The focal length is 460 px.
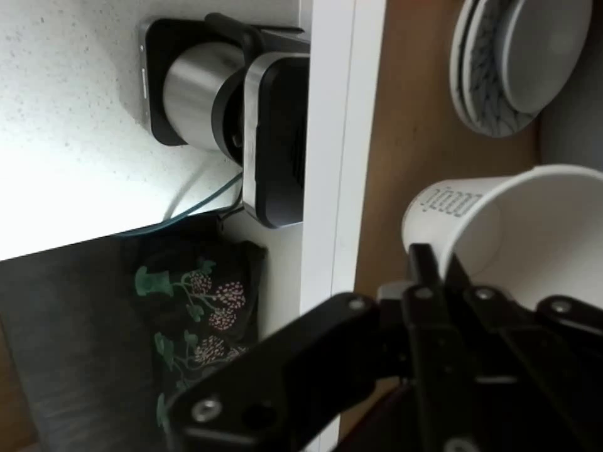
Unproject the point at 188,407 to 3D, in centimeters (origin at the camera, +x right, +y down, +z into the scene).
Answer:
(-2.1, 3.3, 8.7)

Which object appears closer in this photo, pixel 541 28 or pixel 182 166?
pixel 541 28

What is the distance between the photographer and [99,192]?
0.710 metres

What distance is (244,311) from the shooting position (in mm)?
1138

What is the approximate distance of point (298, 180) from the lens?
18.61 inches

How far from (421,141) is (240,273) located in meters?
0.929

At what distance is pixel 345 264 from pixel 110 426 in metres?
1.389

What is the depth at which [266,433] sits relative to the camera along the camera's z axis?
0.287 feet

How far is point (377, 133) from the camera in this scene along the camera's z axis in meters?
0.216

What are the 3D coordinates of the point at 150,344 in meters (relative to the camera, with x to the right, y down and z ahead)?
(-0.423, 0.335, 1.349)

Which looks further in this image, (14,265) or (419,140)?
(14,265)

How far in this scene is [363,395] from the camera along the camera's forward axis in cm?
12.1

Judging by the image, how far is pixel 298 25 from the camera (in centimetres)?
76.7

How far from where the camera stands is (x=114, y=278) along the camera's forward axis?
3.982ft

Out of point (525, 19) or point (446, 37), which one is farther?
point (446, 37)

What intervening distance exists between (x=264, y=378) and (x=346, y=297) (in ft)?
0.115

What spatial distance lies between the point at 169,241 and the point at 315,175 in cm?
100.1

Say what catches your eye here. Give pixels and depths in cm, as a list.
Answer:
- brown bottom shelf [416, 131]: 23.0 cm
- paper cup [561, 232]: 19.0 cm
